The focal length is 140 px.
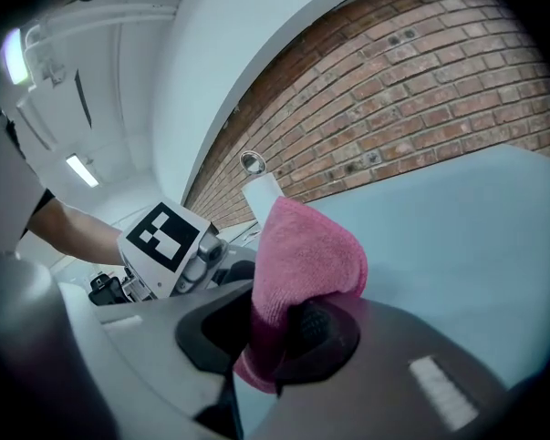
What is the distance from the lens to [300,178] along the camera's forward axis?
0.644m

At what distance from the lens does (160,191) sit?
115.71 inches

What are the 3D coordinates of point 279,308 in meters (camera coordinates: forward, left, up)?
(0.069, -0.003, -0.049)

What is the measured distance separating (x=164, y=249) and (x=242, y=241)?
1.708ft

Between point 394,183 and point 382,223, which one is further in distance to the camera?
point 394,183

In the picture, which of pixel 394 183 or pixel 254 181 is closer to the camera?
pixel 394 183

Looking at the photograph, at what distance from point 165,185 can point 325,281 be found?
3134 millimetres

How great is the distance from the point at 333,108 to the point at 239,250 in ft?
1.867

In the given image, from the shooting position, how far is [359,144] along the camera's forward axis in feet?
1.363

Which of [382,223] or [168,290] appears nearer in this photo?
[168,290]

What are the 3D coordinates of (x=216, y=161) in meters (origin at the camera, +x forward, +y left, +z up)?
(1.022, 0.479, 0.477)

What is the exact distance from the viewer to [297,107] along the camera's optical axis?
0.475 metres

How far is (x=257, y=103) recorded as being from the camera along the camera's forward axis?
0.563 m

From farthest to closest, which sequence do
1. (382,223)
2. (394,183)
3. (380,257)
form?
(394,183)
(382,223)
(380,257)

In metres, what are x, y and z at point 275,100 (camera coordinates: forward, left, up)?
(0.507, -0.007, 0.545)

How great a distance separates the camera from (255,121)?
628 millimetres

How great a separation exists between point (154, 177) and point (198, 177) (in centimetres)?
281.7

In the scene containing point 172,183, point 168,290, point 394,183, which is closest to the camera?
point 168,290

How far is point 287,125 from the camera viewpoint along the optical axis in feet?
1.782

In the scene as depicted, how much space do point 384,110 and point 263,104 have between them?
0.531 metres

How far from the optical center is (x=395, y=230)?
0.642 ft

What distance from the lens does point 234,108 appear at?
65.5 centimetres

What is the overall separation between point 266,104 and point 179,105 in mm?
855
